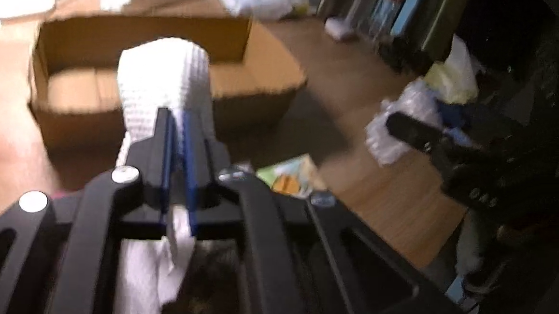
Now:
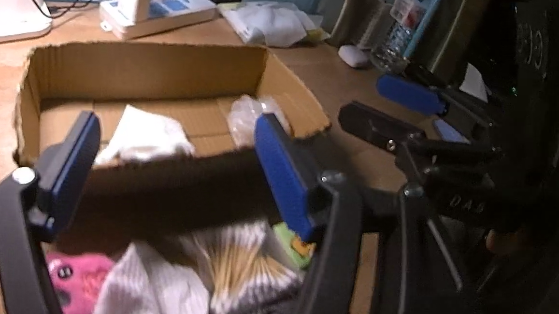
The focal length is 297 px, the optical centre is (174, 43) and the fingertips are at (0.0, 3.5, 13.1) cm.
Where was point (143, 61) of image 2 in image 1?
[138, 32]
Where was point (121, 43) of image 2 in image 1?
[119, 17]
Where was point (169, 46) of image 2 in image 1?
[161, 19]
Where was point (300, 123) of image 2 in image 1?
[278, 82]
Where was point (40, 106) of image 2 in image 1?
[48, 71]
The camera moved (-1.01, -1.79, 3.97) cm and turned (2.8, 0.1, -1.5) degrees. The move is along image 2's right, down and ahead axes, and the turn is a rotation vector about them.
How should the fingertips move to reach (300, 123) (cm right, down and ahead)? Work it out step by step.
In image 1: (278, 82)
Lens distortion: too large to triangulate
Estimated depth ≈ 27.8 cm
Right of the camera ≈ 13.0 cm
Down from the camera ≈ 8.3 cm
From the fingertips = (right, down, depth) − fingertips = (13.0, 8.3, 27.8) − (0.0, 3.5, 13.1) = (13.0, 4.8, 14.7) cm
Would the fingertips close on that exact spot? no
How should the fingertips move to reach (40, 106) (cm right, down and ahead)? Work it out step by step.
In image 1: (48, 71)
Lens distortion: too large to triangulate
Estimated depth ≈ 26.6 cm
Right of the camera ≈ -13.1 cm
Down from the camera ≈ 6.2 cm
From the fingertips = (right, down, depth) − fingertips = (-13.1, 6.2, 26.6) − (0.0, 3.5, 13.1) = (-13.1, 2.7, 13.5) cm
Would the fingertips close on that exact spot? no
